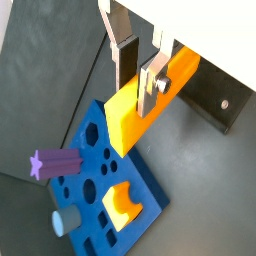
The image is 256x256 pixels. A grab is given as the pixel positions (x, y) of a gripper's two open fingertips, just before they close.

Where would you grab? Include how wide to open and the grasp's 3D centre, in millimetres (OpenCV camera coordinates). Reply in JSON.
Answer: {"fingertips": [[49, 143], [50, 184]], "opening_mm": 64, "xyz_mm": [-154, 54, 322]}

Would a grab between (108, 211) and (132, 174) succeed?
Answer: Yes

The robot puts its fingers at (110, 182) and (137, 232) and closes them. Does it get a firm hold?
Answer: Yes

